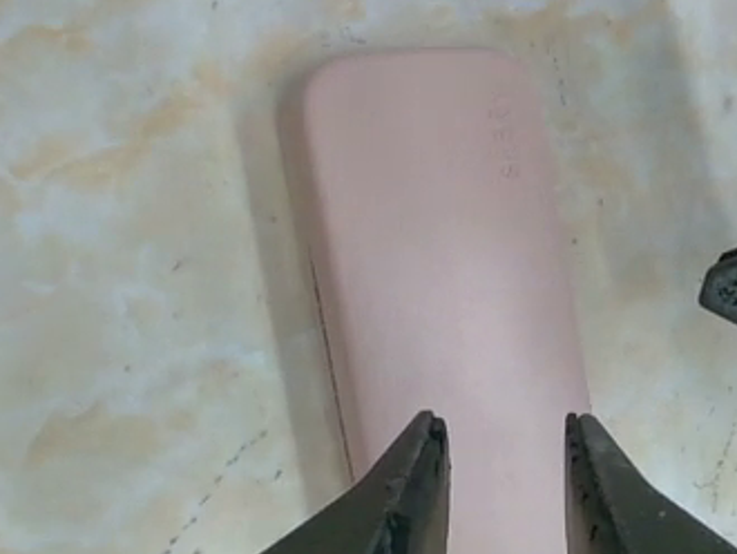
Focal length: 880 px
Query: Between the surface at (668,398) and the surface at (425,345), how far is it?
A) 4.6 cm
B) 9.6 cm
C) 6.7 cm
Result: B) 9.6 cm
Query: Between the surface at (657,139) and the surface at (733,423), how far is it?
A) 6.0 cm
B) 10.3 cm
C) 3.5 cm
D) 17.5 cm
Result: B) 10.3 cm
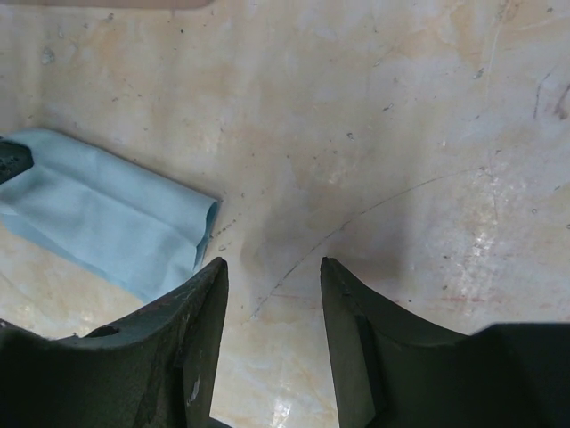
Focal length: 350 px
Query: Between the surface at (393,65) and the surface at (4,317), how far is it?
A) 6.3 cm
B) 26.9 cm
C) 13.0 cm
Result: B) 26.9 cm
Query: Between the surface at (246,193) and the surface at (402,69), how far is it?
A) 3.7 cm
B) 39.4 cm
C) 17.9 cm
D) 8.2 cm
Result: D) 8.2 cm
